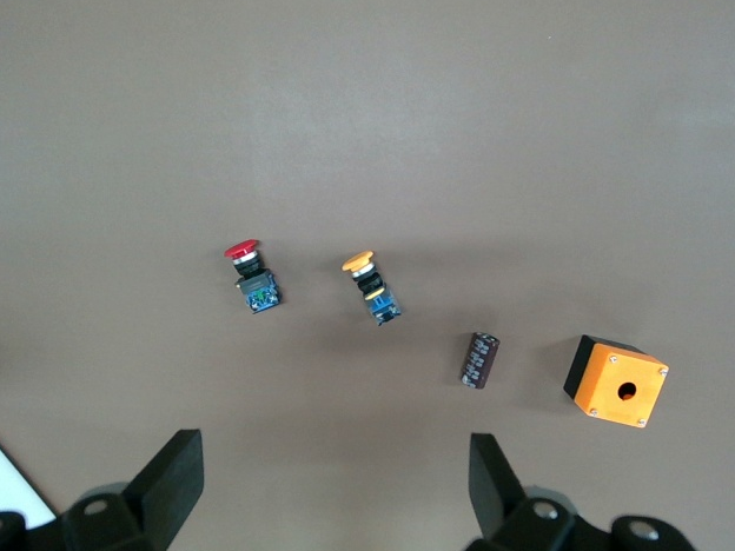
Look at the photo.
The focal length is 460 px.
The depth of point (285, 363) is 55 cm.
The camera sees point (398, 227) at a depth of 52 cm.
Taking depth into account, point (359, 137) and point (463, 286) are 21 cm apart.
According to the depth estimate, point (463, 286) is 53 cm from the camera.
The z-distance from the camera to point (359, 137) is 50 cm.
